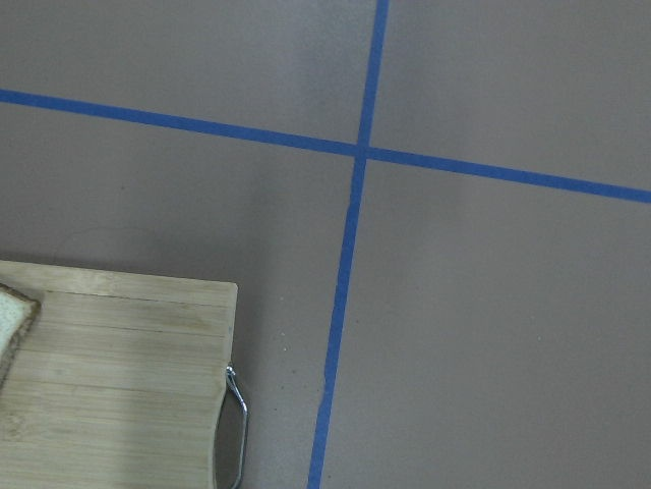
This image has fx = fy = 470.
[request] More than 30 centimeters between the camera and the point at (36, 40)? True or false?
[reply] True
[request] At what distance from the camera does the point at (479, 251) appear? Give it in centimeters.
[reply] ~40.8 centimeters
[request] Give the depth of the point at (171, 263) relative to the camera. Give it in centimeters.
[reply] ~38.9 centimeters
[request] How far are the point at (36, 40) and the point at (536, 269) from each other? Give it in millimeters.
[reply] ~471 millimeters
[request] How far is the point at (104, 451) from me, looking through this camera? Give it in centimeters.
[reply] ~36.1 centimeters
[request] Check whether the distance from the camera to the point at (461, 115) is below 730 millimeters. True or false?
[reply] True
